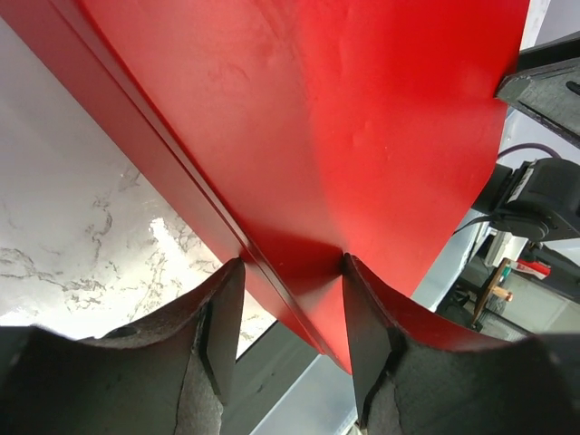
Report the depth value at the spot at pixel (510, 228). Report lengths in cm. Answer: 40.1 cm
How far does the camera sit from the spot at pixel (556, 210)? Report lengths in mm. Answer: 356 mm
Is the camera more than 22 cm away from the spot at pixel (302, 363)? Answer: Yes
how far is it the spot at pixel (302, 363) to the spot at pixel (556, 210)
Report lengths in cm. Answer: 30.0 cm
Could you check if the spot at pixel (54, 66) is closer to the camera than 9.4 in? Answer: Yes
